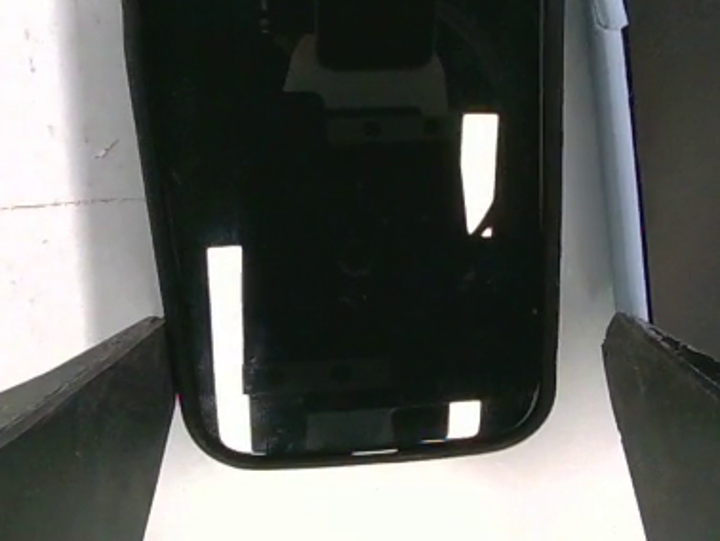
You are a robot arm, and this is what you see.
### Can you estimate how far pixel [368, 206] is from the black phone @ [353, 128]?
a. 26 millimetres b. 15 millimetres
b

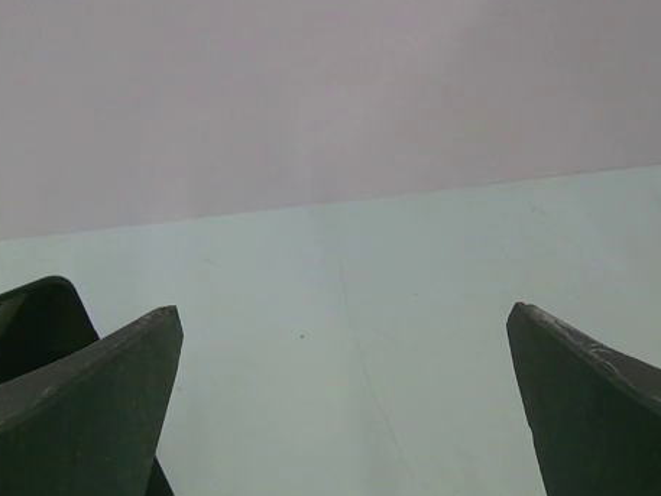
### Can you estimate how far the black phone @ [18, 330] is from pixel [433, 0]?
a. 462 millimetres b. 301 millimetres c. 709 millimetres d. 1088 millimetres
a

